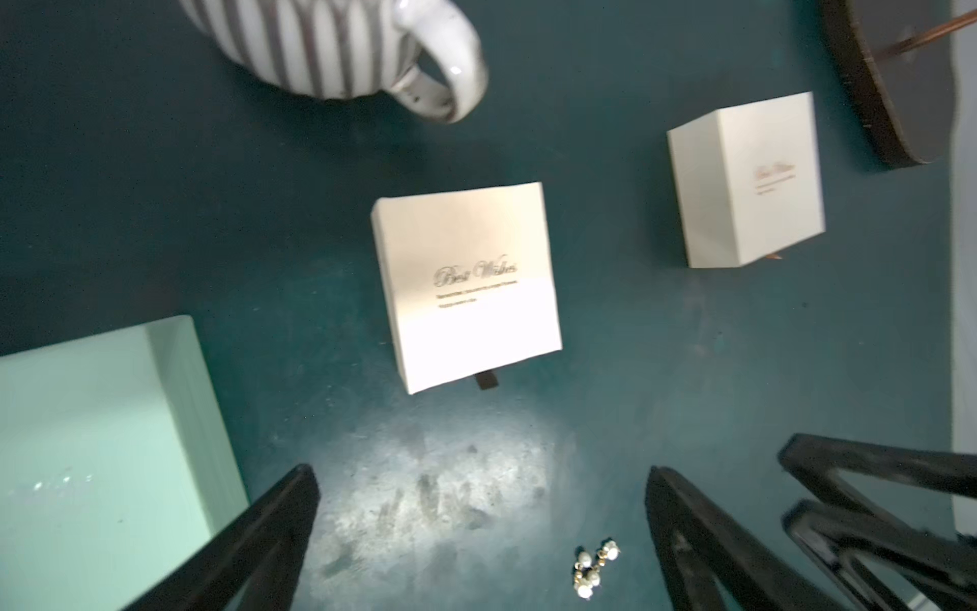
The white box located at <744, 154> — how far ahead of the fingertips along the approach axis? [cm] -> ~16.1 cm.
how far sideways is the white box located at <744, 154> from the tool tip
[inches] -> 6.2 in to the right.
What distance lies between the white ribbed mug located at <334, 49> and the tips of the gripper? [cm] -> ~13.8 cm.
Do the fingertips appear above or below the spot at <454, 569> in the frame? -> Above.
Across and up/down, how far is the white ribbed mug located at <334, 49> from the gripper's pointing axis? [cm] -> 5.0 cm to the left; 10.6 cm up.
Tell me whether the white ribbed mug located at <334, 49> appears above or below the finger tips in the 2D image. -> Above.
